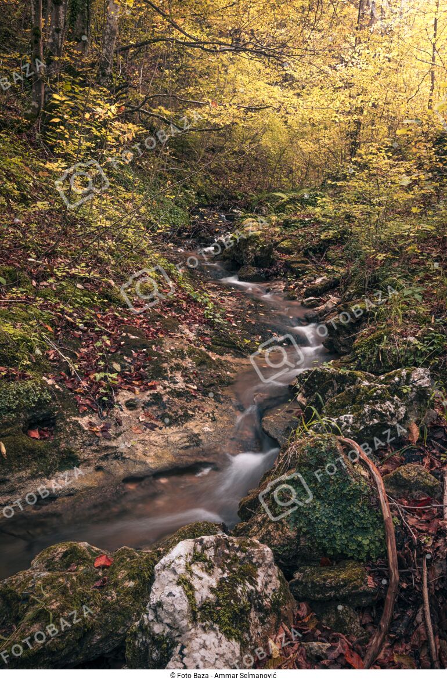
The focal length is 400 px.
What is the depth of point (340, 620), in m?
2.811
